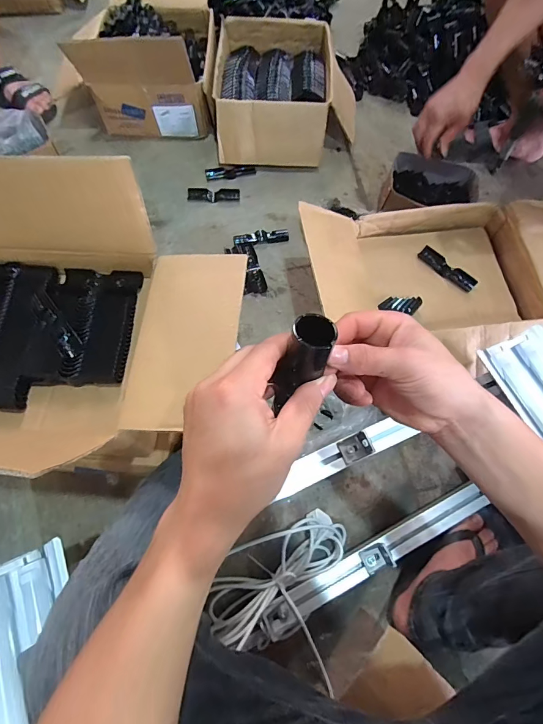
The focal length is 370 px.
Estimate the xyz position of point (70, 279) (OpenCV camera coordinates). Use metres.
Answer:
(-0.330, -0.135, 0.614)

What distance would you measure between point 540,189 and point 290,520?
1.086 metres

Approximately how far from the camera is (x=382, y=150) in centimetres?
106.7

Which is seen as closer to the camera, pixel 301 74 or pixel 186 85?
pixel 186 85

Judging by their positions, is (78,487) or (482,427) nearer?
(482,427)

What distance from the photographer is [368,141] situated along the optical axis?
1.070 meters

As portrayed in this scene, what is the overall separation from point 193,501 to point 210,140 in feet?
3.544

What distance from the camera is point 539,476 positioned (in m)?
0.270

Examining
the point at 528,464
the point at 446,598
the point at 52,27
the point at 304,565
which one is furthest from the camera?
the point at 52,27

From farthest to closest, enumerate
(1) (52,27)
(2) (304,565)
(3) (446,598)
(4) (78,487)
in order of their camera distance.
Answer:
1. (1) (52,27)
2. (4) (78,487)
3. (2) (304,565)
4. (3) (446,598)

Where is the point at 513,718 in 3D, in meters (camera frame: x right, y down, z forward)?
(0.213, 0.315, 0.330)

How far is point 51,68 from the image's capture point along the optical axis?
1138 mm

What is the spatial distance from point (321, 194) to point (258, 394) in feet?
2.897

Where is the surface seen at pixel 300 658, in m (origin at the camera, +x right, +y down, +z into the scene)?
(0.047, 0.483, 0.611)

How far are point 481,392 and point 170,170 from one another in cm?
97.4

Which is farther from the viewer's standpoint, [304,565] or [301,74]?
[301,74]

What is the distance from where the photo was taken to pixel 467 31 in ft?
3.448

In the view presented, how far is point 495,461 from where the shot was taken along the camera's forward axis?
28.2cm

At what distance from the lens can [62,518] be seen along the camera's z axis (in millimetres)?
671

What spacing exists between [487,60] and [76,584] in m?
1.024

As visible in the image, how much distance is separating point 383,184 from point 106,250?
0.749m

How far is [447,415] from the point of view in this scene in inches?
11.13

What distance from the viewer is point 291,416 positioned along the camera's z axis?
0.808 ft
